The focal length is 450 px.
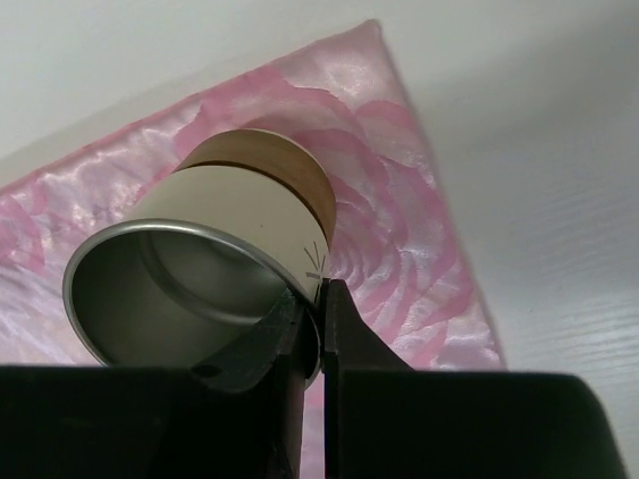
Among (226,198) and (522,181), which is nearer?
(226,198)

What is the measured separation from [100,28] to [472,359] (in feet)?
0.777

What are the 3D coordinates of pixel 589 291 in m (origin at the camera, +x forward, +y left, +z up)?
(0.188, -0.117, -0.022)

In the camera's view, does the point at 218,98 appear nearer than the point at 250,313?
No

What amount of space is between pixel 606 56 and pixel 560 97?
2.1cm

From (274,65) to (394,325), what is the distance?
13.1 centimetres

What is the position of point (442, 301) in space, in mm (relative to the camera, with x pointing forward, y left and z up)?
(204, -57, -28)

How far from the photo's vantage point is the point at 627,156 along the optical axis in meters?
0.170

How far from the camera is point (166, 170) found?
0.213 meters

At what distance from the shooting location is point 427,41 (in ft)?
0.584

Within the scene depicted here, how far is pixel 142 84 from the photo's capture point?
0.216 metres

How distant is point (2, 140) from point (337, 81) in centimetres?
19.0

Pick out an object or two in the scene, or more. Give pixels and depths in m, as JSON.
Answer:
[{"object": "cream metal cup", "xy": [219, 265], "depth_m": 0.169}]

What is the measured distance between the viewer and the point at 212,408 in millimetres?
42

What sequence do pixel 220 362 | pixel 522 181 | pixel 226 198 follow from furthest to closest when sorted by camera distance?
pixel 522 181, pixel 226 198, pixel 220 362

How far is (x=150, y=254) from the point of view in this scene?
160 mm

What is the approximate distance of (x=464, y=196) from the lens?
0.627ft

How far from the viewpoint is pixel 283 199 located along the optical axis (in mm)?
139
